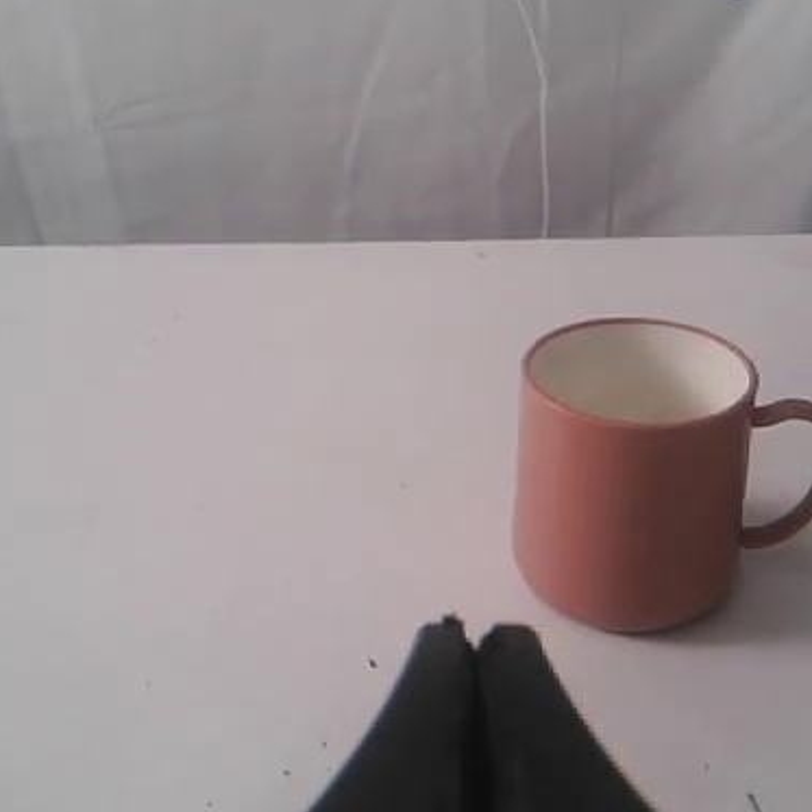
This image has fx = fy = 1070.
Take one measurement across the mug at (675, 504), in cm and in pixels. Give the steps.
Physical size ~ 11.0 cm
Edges: (668, 626), (686, 326)
Size in pixels = sqrt((686 - 668)**2 + (626 - 326)**2) = 301 px
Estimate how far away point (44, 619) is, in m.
0.393
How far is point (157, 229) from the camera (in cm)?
79.9
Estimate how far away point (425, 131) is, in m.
0.764
